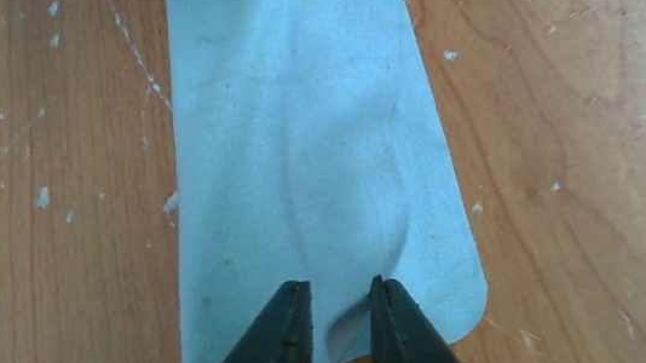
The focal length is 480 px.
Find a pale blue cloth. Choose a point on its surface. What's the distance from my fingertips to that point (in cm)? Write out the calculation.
Where the fingertips would meet: pixel (340, 311), depth ≈ 9.5 cm
Pale blue cloth: pixel (313, 125), depth ≈ 12.2 cm
Ahead = object depth - fingertip depth = 12.2 - 9.5 = 2.7 cm
Right of the fingertips ≈ -0.6 cm
Down from the fingertips ≈ -3.8 cm
Distance = √(ahead² + right² + down²) = √(2.7² + (-0.6)² + (-3.8)²) = 4.7 cm
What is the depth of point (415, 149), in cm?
11.3
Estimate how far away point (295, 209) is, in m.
0.12
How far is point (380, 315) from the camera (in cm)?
8.3
